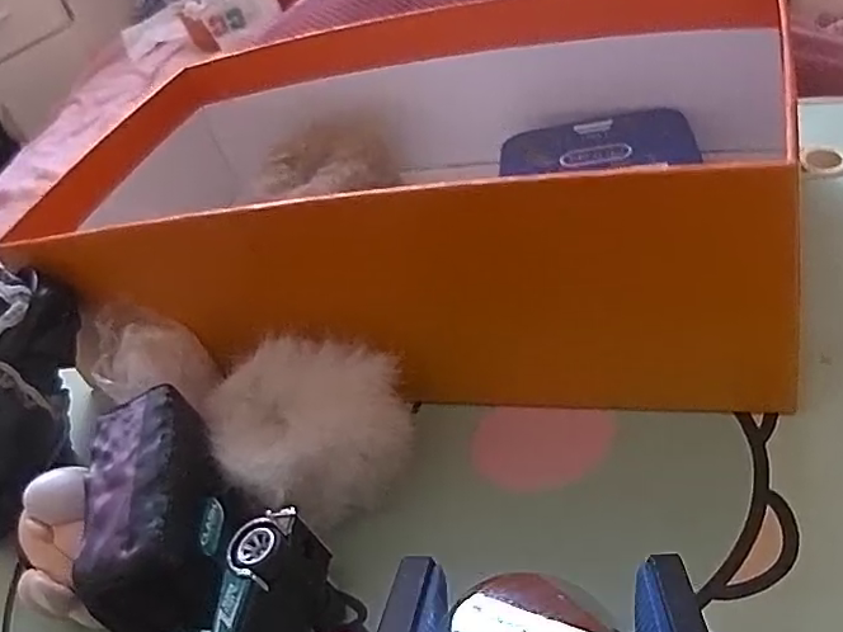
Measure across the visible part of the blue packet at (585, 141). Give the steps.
Physical size ≈ 6.6 cm
Edge pixels: (500, 148), (695, 134)
Apparent size = √((695 - 500)² + (148 - 134)²) = 196 px
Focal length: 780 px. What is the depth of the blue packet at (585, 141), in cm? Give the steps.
Depth = focal length × physical size / apparent size = 780 × 6.6 / 196 = 26.3 cm
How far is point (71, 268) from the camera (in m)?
0.199
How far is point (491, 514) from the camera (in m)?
0.177
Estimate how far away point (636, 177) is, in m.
0.141
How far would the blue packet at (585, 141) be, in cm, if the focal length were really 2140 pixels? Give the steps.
Depth = focal length × physical size / apparent size = 2140 × 6.6 / 196 = 72.1 cm
